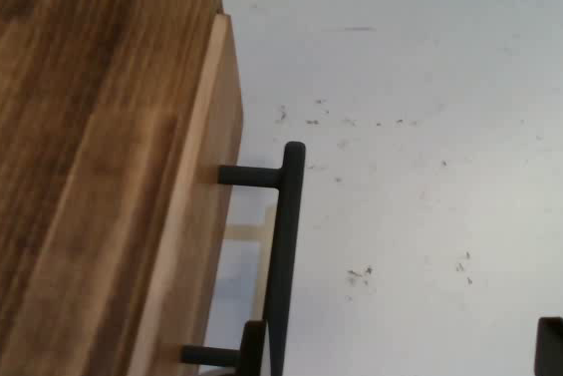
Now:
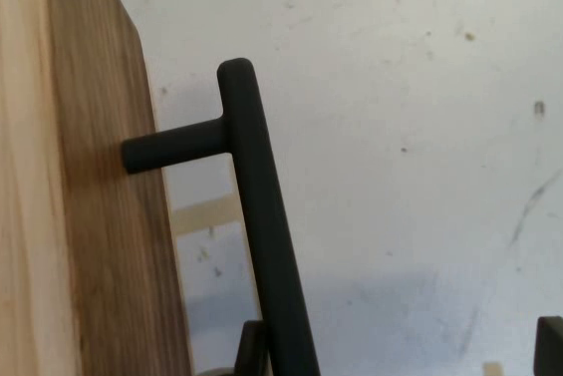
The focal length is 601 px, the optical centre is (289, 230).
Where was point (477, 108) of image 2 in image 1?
out of view
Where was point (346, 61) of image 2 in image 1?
out of view
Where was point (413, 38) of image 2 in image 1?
out of view
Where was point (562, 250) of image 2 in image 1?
out of view
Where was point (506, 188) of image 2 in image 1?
out of view
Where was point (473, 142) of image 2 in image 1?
out of view
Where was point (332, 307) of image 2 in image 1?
hidden
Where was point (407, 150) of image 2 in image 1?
out of view
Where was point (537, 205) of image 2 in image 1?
out of view
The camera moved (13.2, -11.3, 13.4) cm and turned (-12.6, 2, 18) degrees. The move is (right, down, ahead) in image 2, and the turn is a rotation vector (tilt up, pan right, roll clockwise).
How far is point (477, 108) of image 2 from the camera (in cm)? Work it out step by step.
In image 1: out of view, so can't triangulate
Depth ≈ 28.3 cm
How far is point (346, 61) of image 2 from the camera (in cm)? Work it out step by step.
In image 1: out of view, so can't triangulate
Depth ≈ 30.3 cm
